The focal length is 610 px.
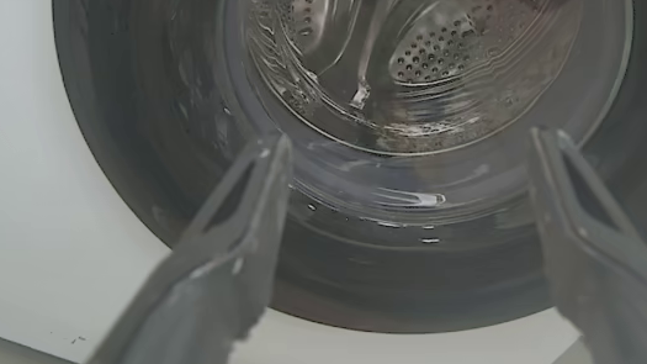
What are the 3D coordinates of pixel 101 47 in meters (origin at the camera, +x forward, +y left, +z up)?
(0.426, 0.148, 0.091)

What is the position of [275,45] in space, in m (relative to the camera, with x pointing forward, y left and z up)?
(0.491, 0.039, 0.111)

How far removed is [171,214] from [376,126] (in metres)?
0.18

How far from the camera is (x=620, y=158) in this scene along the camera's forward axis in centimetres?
45.0

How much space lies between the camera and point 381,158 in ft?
1.82

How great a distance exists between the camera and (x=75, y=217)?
0.55 m

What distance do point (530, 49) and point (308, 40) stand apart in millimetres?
184

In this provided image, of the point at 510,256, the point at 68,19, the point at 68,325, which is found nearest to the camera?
the point at 68,19

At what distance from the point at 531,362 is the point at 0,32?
56.1 cm

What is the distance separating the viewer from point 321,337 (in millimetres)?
618

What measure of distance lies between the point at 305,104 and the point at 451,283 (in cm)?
19.8

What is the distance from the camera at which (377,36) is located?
0.49 meters

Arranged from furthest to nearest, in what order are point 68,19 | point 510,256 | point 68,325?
1. point 68,325
2. point 510,256
3. point 68,19

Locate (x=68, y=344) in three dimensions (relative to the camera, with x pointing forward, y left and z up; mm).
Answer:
(645, 242, -154)

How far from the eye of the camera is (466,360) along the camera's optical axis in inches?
24.79

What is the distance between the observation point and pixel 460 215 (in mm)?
523

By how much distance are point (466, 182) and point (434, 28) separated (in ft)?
0.47

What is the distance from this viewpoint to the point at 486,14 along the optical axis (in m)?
0.47

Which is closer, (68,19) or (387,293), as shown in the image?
(68,19)

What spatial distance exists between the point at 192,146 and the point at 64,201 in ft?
0.45

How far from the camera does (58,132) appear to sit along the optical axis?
0.50 meters

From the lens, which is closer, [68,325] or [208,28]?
[208,28]

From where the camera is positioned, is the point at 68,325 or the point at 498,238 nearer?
the point at 498,238
